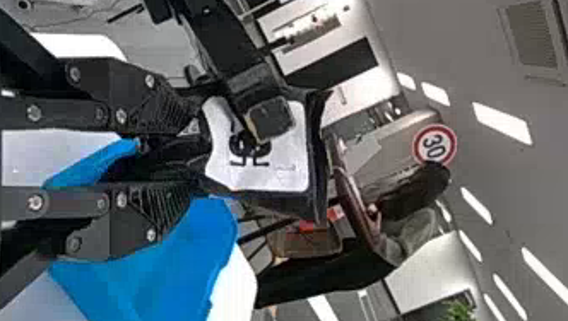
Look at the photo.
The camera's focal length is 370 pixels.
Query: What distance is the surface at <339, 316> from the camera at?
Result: Roughly 4235 millimetres.
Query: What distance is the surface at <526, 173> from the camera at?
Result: Roughly 3717 millimetres.
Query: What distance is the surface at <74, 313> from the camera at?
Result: Roughly 398 millimetres.
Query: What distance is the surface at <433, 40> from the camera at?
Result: Roughly 4499 millimetres.
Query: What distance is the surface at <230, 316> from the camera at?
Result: Roughly 685 millimetres.
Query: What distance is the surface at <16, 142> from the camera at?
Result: Roughly 417 millimetres.
